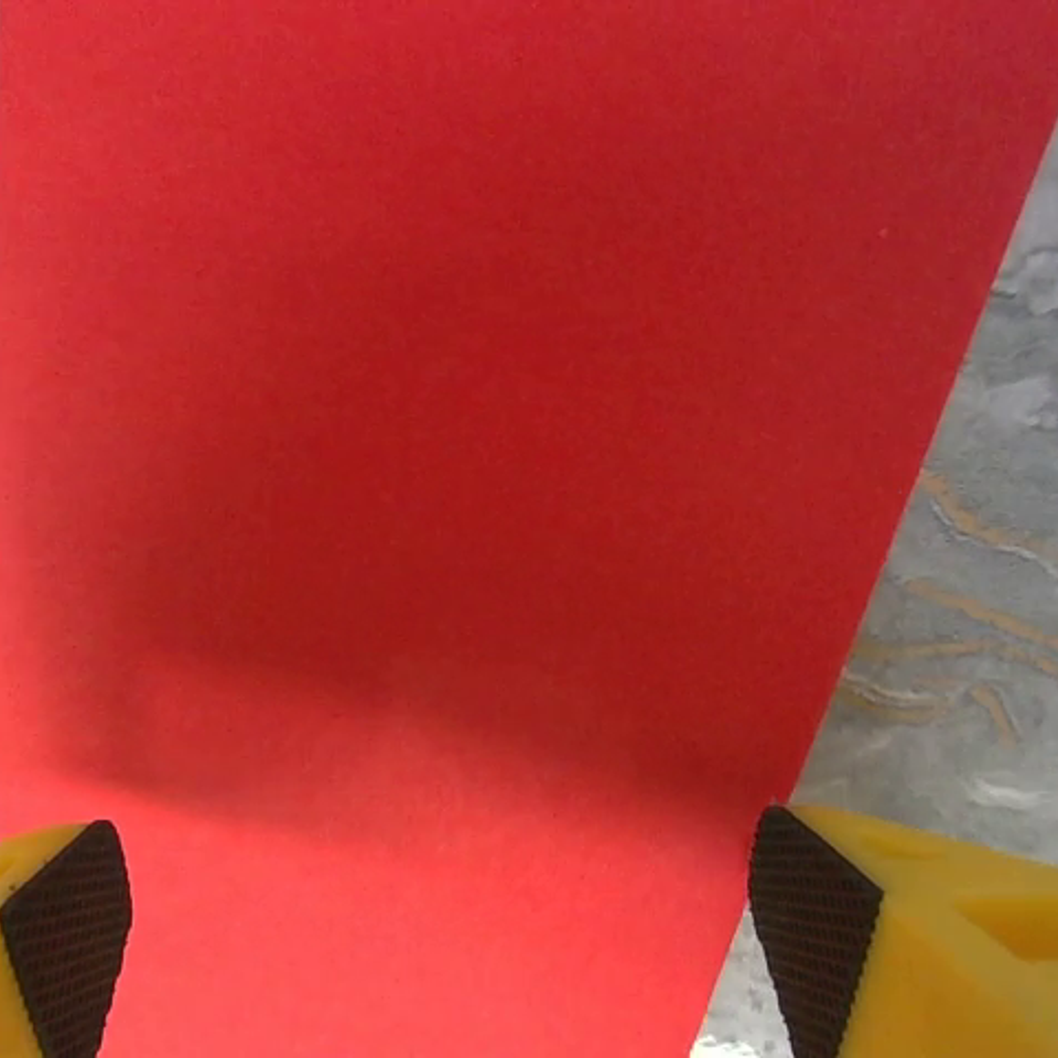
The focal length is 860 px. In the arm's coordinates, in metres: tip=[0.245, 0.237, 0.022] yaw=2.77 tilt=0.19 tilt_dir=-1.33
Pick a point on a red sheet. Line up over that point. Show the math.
Red sheet: pixel (472, 364)
Where the gripper would land: (445, 807)
Error right in the picture ≈ 0.003 m
Error up in the picture ≈ 0.052 m
Picture right, in the arm's axes = (cos(yaw), sin(yaw)) = (cos(2.77), sin(2.77)) = (-0.932, 0.363)
Picture up, in the arm's axes = (-sin(yaw), cos(yaw)) = (-0.363, -0.932)
Move = error right × picture right + error up × picture up = 0.003 × (-0.932, 0.363) + 0.052 × (-0.363, -0.932) = (-0.022, -0.047) m
Target = tip + move = (0.245, 0.237) + (-0.022, -0.047) = (0.223, 0.190) m
Distance to move = √((-0.022)² + (-0.047)²) = 0.052 m
Lined up before the move (within 0.02 m)? 0.052 ≥ 0.02, so no
